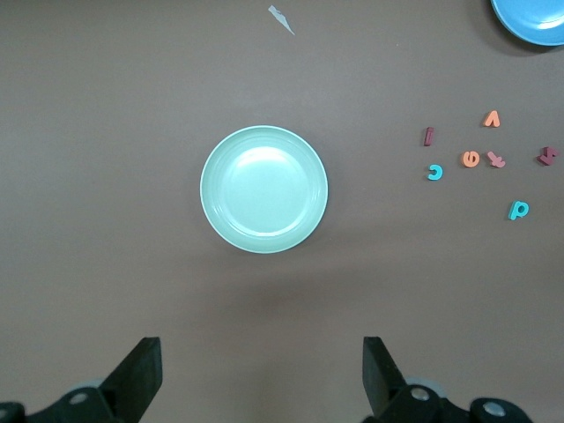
The range from the camera to pixel column 343, row 27 is 516 mm.
The green plate at column 263, row 189 has a depth from the camera of 547 mm.
Comparing pixel column 462, row 14 and pixel column 545, row 383, the smaller distance from the camera belongs to pixel column 462, row 14.
Pixel column 444, row 181 lies at roughly 549 mm from the camera.
Pixel column 238, row 389 lies at roughly 603 mm from the camera.
Seen from the camera, pixel column 24, row 137 lies at a depth of 542 mm.
The camera sees pixel column 192, row 293 at a depth of 578 mm.
